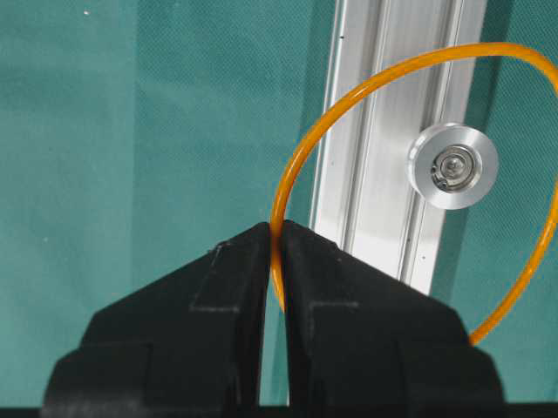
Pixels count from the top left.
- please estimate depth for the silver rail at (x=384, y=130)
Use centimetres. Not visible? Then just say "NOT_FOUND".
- Around 25.1 centimeters.
